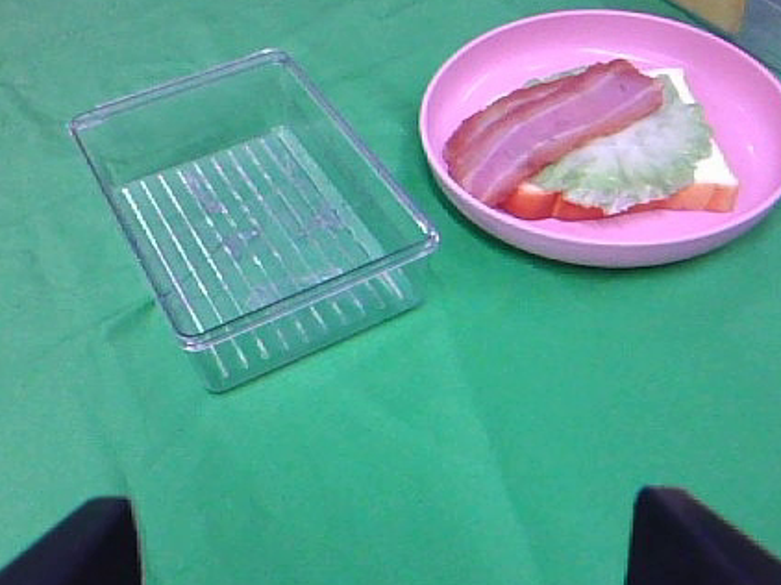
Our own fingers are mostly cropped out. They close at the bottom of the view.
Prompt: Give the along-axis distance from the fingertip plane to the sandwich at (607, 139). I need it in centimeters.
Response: 40.6 centimeters

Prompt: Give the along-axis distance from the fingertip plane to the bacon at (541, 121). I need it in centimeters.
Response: 41.3 centimeters

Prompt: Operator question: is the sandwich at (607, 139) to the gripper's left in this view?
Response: no

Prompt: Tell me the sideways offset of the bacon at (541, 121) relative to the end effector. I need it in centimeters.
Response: 9.6 centimeters to the right

